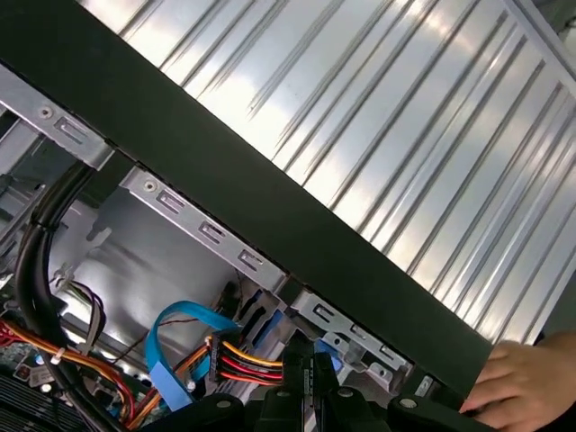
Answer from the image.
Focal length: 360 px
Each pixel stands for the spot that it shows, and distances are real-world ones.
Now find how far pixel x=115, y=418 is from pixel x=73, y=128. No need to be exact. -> 199 millimeters
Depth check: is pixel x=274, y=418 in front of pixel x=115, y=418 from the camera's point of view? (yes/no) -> Yes
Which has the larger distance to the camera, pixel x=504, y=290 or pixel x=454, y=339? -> Pixel x=504, y=290
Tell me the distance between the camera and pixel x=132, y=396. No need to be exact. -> 236 millimeters
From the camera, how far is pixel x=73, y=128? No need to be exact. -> 141 millimeters
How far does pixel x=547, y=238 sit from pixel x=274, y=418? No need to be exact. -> 494 millimeters
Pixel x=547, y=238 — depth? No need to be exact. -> 452 millimeters
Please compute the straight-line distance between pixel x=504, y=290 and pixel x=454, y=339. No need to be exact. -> 294 millimeters
